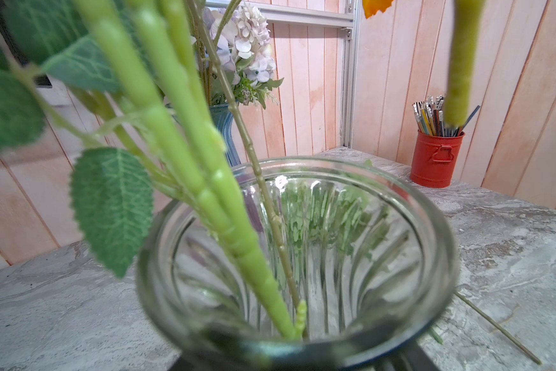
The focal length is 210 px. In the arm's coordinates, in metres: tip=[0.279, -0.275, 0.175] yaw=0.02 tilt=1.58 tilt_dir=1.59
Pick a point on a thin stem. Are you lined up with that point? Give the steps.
Thin stem: at (515, 341)
Where the gripper would land if lowered straight down: below the picture
Offset right in the picture: about 0.217 m
Offset up in the picture: about 0.072 m
Picture right, in the arm's axes = (cos(yaw), sin(yaw)) = (cos(0.02), sin(0.02)) = (1.000, 0.020)
Picture up, in the arm's axes = (-sin(yaw), cos(yaw)) = (-0.020, 1.000)
Move = offset right * picture right + offset up * picture up = 0.217 * (1.000, 0.020) + 0.072 * (-0.020, 1.000) = (0.216, 0.076) m
New position = tip + move = (0.279, -0.275) + (0.216, 0.076) = (0.495, -0.199) m
Distance to move = sqrt(0.216^2 + 0.076^2) = 0.229 m
Lined up (within 0.02 m)? 0.229 >= 0.02, so no
